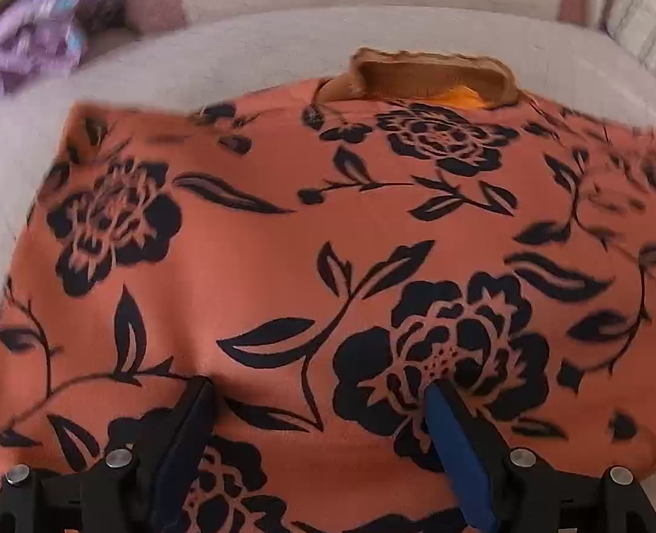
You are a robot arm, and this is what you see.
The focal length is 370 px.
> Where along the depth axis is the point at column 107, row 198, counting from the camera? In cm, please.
Close to 14.4 centimeters.
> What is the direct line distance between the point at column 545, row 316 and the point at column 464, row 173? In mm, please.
Approximately 71 millimeters.
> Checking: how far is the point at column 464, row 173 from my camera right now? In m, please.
The depth is 0.152 meters.
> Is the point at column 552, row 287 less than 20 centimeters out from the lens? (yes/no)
Yes.
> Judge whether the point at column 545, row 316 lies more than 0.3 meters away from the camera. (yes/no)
No.
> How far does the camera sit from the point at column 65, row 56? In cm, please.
Looks like 32.4 centimeters.
